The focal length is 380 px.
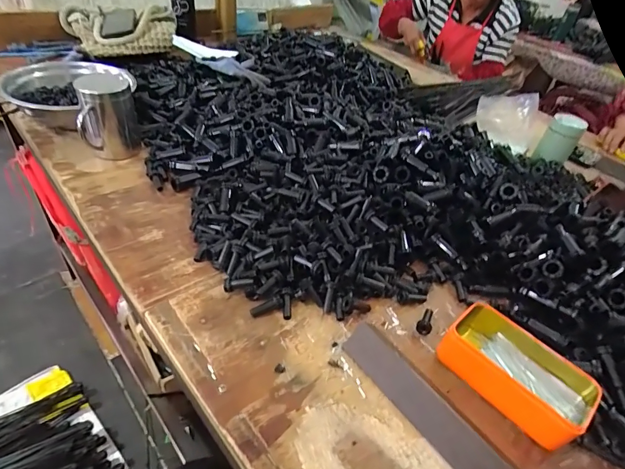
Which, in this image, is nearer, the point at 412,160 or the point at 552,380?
the point at 552,380

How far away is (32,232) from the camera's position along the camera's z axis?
54.23 inches

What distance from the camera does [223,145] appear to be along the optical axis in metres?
0.67

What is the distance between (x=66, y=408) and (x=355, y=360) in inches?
37.44

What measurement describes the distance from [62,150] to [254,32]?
0.78 m

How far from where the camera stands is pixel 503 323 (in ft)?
1.43

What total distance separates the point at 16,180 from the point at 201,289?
93.5 cm

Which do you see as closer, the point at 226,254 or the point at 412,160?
the point at 226,254

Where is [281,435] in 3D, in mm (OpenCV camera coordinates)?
(-29, 188, 354)

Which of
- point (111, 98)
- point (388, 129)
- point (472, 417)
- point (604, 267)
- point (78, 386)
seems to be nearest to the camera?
point (472, 417)

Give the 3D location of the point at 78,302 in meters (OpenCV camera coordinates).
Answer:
(-0.755, 0.220, 1.219)

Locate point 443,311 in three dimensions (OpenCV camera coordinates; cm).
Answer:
(16.7, 9.9, 48.4)

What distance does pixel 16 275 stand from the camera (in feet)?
4.25

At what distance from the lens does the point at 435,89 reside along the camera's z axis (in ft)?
3.22

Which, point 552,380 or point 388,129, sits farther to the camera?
point 388,129

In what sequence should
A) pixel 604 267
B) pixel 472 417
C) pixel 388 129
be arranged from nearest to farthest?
1. pixel 472 417
2. pixel 604 267
3. pixel 388 129

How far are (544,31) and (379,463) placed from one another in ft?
7.63

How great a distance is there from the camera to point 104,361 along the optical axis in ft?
3.66

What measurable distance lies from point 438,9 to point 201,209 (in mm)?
1364

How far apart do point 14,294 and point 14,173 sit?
1.539 ft

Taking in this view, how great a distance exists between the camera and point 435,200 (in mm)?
576

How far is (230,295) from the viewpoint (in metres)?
0.46

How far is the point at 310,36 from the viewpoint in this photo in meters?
1.05
